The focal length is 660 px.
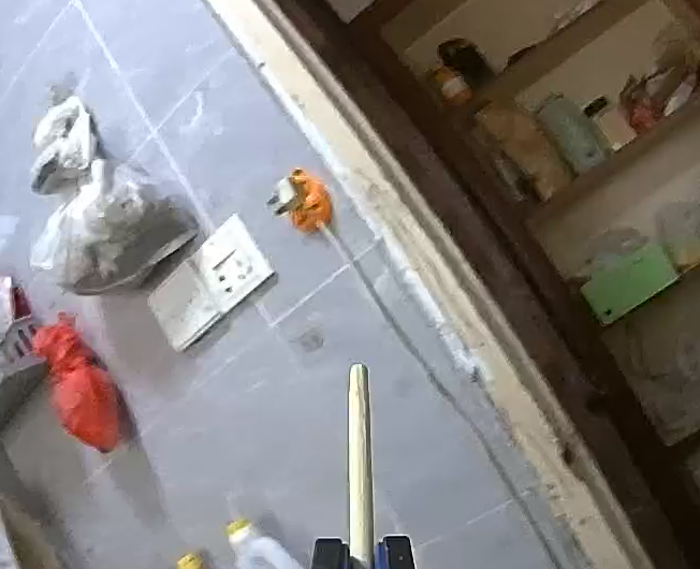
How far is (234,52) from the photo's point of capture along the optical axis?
75.3cm

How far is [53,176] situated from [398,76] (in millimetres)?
1397

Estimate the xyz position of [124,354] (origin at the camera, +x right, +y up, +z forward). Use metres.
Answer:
(-0.303, -0.088, 0.846)

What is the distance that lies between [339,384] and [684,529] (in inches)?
56.81

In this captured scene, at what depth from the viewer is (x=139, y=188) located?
74.4 cm

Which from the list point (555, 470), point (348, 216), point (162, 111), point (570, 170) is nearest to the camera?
point (555, 470)

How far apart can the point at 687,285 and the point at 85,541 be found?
5.278 feet

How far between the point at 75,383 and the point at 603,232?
1.534 meters

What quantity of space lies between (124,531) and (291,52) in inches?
27.33

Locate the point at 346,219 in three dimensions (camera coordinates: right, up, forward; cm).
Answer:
(-0.4, 7.0, 70.4)

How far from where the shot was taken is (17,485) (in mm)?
968

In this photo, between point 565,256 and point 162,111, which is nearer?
point 162,111

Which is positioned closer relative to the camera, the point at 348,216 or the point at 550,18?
the point at 348,216

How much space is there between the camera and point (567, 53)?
185.9cm

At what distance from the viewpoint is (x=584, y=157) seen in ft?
5.914

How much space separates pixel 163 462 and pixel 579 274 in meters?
1.360

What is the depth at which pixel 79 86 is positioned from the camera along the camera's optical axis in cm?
86.1

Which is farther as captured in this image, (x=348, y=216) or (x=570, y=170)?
(x=570, y=170)

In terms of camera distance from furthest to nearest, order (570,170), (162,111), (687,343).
(570,170), (687,343), (162,111)

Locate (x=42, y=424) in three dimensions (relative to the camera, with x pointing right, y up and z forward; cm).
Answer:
(-48.3, -20.6, 93.8)

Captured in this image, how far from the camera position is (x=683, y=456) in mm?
1686

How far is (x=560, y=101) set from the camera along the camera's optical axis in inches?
72.86

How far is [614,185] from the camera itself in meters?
1.820
